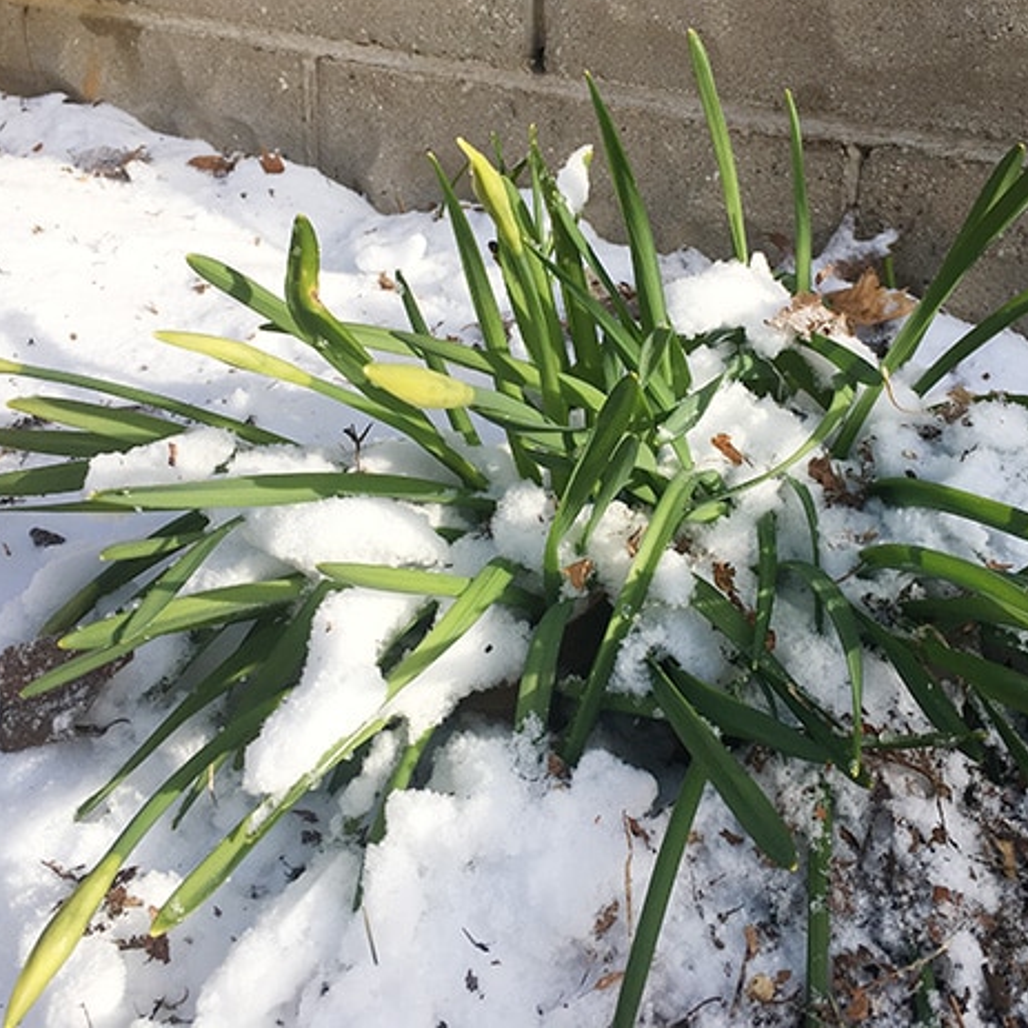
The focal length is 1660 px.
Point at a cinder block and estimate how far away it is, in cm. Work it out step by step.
Position in the image: (565, 121)
Edges: (320, 112), (844, 200)
Apparent size = √((844 − 320)² + (200 − 112)²) = 531 px
Real size ≈ 37.4 cm
Distance from the camera = focal length × real size / apparent size = 1660 × 37.4 / 531 = 116.9 cm
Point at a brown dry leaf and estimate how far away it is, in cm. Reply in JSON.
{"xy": [47, 704], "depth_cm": 76.6}
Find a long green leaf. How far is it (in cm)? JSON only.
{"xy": [58, 378], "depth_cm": 78.2}
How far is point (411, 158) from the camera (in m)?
1.22
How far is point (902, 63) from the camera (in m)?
1.02
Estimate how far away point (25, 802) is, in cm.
73.7
